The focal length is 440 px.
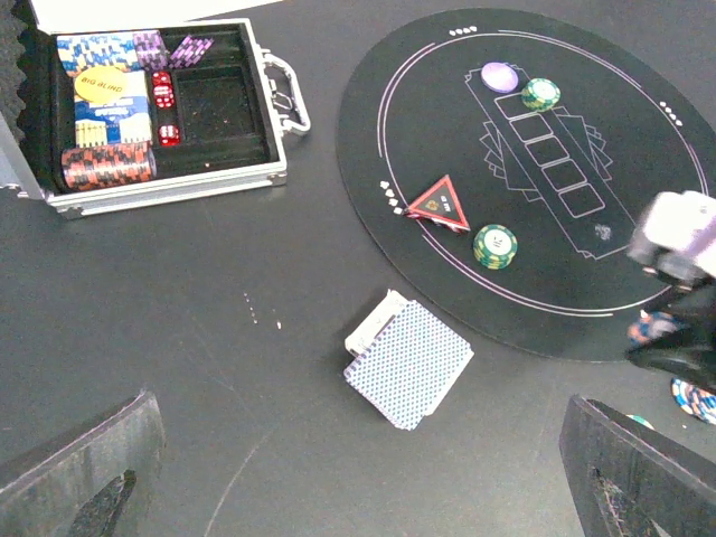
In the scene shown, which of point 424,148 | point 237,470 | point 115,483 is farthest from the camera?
point 424,148

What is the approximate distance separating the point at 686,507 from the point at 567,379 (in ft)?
1.214

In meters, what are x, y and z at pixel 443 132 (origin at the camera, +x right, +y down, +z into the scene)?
(0.096, -0.157, 0.495)

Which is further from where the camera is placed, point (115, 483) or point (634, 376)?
point (634, 376)

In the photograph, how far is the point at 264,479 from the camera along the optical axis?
33.4 cm

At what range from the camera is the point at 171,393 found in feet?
1.149

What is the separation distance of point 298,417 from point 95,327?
0.185 meters

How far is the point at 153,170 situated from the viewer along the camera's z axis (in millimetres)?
396

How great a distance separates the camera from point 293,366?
371mm

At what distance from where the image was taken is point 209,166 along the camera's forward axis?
420 millimetres

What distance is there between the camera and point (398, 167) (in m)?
0.467

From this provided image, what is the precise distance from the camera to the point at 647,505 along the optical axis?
7.0 cm

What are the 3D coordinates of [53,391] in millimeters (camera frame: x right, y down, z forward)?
(-239, 93, 340)

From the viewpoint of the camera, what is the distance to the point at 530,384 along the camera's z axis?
0.392m

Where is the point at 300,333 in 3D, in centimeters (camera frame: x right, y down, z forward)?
(-5.1, 5.4, 38.3)

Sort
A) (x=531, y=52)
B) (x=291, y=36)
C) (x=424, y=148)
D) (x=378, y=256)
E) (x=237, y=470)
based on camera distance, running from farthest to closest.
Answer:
(x=531, y=52) > (x=291, y=36) > (x=424, y=148) > (x=378, y=256) > (x=237, y=470)

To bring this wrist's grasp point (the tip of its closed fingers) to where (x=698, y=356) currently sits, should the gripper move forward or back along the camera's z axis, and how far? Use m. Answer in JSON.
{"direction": "forward", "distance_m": 0.172}

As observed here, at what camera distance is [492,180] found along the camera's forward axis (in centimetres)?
47.6

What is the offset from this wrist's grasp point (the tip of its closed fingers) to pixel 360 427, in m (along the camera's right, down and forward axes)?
(0.001, 0.094, 0.262)

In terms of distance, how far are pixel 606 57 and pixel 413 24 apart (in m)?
0.267

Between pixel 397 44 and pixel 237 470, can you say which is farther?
pixel 397 44

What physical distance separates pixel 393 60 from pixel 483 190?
7.96 inches

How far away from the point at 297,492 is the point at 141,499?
27.7cm

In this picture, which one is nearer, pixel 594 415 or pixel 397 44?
pixel 594 415

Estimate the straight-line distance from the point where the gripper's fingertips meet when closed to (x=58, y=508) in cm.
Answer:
5.5

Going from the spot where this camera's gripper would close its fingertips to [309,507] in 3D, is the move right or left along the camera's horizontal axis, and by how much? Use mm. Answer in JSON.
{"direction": "left", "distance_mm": 38}

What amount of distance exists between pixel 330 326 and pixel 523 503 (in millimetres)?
213
